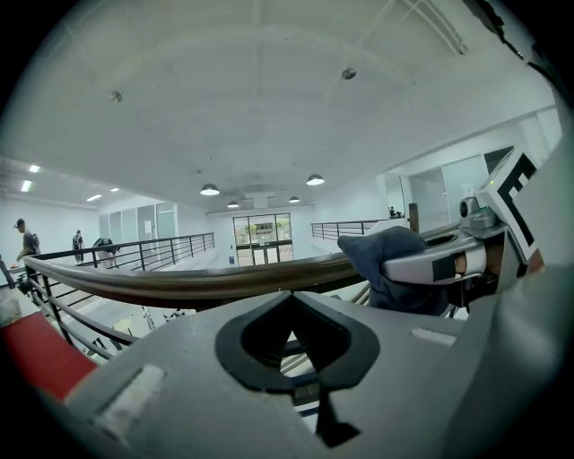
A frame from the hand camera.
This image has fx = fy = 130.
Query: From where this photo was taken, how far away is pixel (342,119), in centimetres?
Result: 272.9 cm
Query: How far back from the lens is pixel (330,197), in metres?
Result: 5.792 m
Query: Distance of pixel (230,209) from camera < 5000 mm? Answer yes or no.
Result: no
